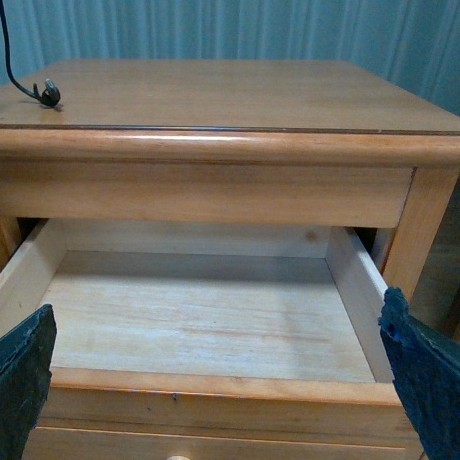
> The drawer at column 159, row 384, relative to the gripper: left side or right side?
left
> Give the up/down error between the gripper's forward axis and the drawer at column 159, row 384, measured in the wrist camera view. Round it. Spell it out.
down: twelve centimetres
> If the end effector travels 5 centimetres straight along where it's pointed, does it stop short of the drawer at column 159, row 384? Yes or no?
yes
